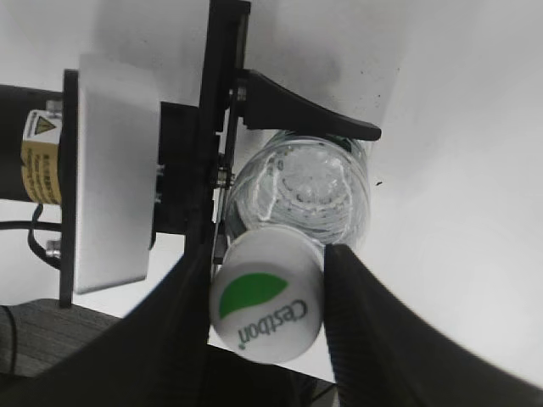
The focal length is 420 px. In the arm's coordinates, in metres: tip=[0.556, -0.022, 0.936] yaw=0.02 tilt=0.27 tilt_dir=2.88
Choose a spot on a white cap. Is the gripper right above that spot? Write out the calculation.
White cap: at (267, 307)
Where the gripper would land: (269, 275)
Offset right in the picture ≈ 0.003 m
Offset up in the picture ≈ 0.000 m
Picture right, in the arm's axes = (cos(yaw), sin(yaw)) = (cos(0.02), sin(0.02)) = (1.000, 0.020)
Picture up, in the arm's axes = (-sin(yaw), cos(yaw)) = (-0.020, 1.000)
Move = offset right · picture right + offset up · picture up = 0.003 · (1.000, 0.020) + 0.000 · (-0.020, 1.000) = (0.003, 0.000) m
Target = tip + move = (0.556, -0.022) + (0.003, 0.000) = (0.559, -0.022) m
Distance to move = √(0.003² + 0.000²) = 0.003 m
Lined up (within 0.02 m)? 0.003 < 0.02, so yes
